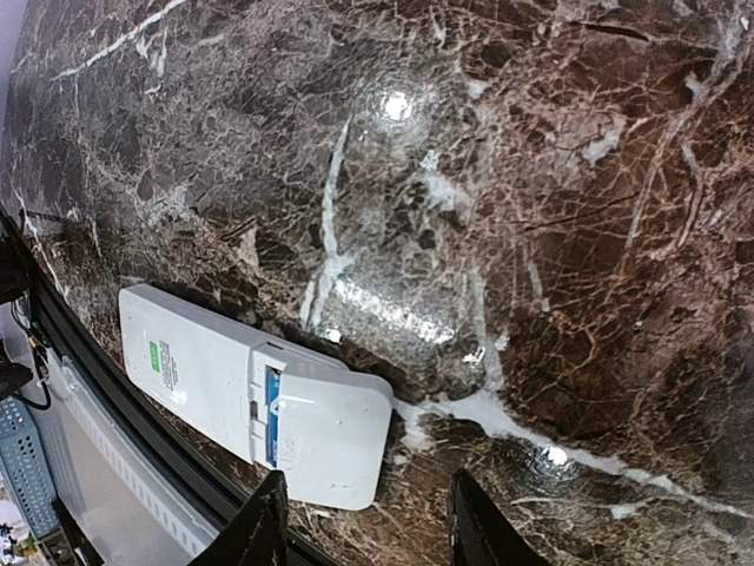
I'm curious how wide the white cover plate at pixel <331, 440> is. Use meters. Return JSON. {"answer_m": 0.035}
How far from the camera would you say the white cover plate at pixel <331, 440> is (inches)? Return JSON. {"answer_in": 4.9}
